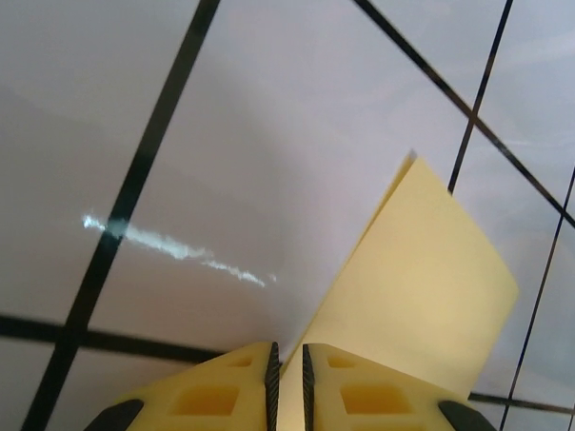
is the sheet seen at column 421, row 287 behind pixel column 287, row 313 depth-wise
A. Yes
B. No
A

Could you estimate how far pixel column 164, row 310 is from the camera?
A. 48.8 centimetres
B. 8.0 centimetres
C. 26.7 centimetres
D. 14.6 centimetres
B

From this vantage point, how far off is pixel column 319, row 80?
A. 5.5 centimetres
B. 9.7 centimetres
B

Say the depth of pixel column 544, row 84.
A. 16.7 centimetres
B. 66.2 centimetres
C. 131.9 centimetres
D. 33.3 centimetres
A

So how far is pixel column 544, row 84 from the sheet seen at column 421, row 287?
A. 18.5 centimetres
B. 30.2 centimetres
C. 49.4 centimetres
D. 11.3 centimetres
D

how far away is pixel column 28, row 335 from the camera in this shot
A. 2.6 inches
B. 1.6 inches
A

